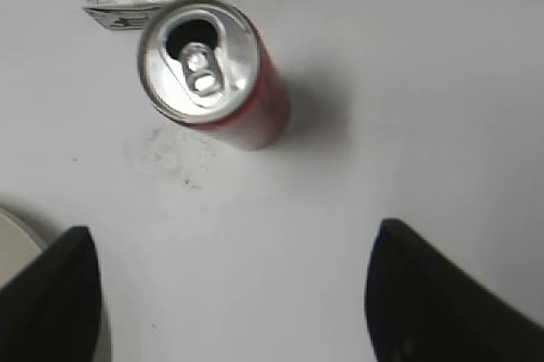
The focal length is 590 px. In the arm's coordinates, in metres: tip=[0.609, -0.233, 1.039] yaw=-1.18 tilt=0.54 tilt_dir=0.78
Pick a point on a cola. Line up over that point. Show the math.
Cola: at (212, 74)
Going straight down, the gripper lands at: (318, 217)
Offset right in the image ~ -0.032 m
Offset up in the image ~ 0.064 m
Image right, in the arm's axes = (cos(yaw), sin(yaw)) = (cos(-1.18), sin(-1.18)) = (0.381, -0.925)
Image up, in the arm's axes = (-sin(yaw), cos(yaw)) = (0.925, 0.381)
Move = offset right * image right + offset up * image up = -0.032 * (0.381, -0.925) + 0.064 * (0.925, 0.381) = (0.047, 0.054) m
New position = tip + move = (0.609, -0.233) + (0.047, 0.054) = (0.656, -0.179) m
Length of the move = sqrt(0.047**2 + 0.054**2) = 0.072 m
Lined up before moving (within 0.02 m)? 0.072 >= 0.02, so no
